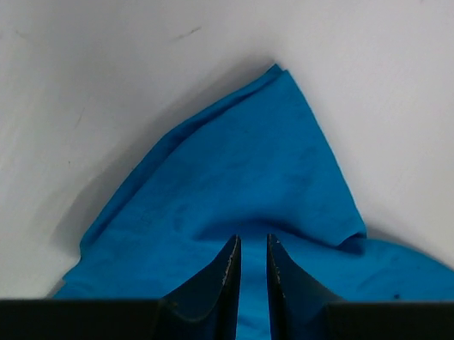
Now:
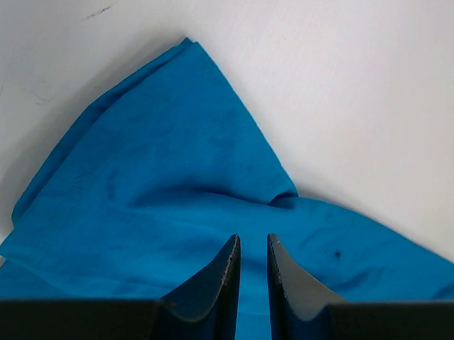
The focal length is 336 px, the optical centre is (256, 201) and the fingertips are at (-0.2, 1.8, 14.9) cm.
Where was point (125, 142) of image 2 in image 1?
[198, 175]
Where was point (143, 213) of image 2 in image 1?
[206, 245]
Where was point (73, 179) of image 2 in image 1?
[142, 212]
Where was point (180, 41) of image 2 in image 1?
[267, 69]
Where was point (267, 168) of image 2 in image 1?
[340, 210]
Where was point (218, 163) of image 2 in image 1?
[289, 200]
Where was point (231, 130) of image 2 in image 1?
[308, 167]
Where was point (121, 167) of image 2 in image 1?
[190, 200]
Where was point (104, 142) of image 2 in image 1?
[177, 175]
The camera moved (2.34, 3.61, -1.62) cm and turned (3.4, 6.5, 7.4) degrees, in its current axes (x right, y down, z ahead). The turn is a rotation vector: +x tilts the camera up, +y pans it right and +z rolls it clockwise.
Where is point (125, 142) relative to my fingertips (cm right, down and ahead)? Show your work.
Same point in image 1: (198, 175)
Lens distortion: small
Without the rotation = (198, 175) rotated by (-3.4, -6.5, -7.4) degrees = (156, 205)
Shift in y = 205 - 142 = 63 px
Pixels from centre = 205 - 201 = 4 px
Depth = (focal length * move down - pixels from centre * move ahead) / shift = (336 * 3.61 - 4 * (-1.62)) / 63 = (1212.96 - (-6.48)) / 63 = 1219.44 / 63 = 19.4 cm
Right of the camera = (x - centre x) * depth / focal length = (125 - 256) * 19.4 / 336 = -7.6 cm
Down from the camera = (y - centre y) * depth / focal length = (142 - 201) * 19.4 / 336 = -3.4 cm
From the fingertips = (right, down, depth) - fingertips = (-7.6, -3.4, 19.4) - (-0.2, 1.8, 14.9) = (-7.4, -5.2, 4.5) cm
Between the fingers? no
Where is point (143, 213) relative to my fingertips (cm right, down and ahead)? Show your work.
Same point in image 1: (206, 245)
Lens distortion: small
Without the rotation = (206, 245) rotated by (-3.4, -6.5, -7.4) degrees = (173, 276)
Shift in y = 276 - 213 = 63 px
Pixels from centre = 276 - 201 = 75 px
Depth = (focal length * move down - pixels from centre * move ahead) / shift = (336 * 3.61 - 75 * (-1.62)) / 63 = (1212.96 - (-121.5)) / 63 = 1334.46 / 63 = 21.2 cm
Right of the camera = (x - centre x) * depth / focal length = (143 - 256) * 21.2 / 336 = -7.1 cm
Down from the camera = (y - centre y) * depth / focal length = (213 - 201) * 21.2 / 336 = 0.8 cm
From the fingertips = (right, down, depth) - fingertips = (-7.1, 0.8, 21.2) - (-0.2, 1.8, 14.9) = (-6.9, -1.0, 6.3) cm
Between the fingers? no
